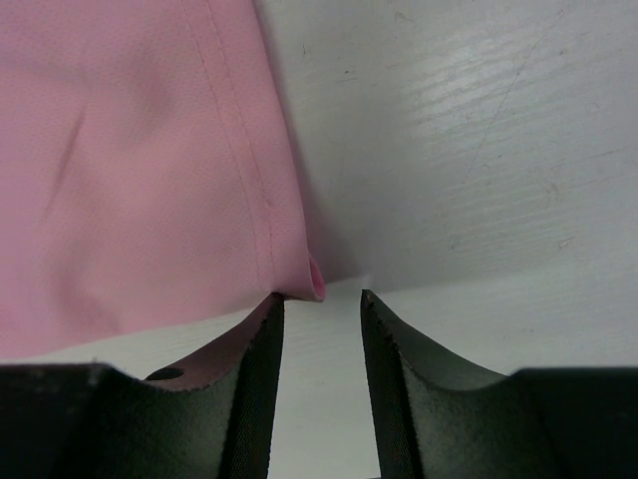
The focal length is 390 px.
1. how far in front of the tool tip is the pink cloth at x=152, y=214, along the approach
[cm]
1.4
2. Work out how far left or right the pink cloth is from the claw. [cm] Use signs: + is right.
-6.0
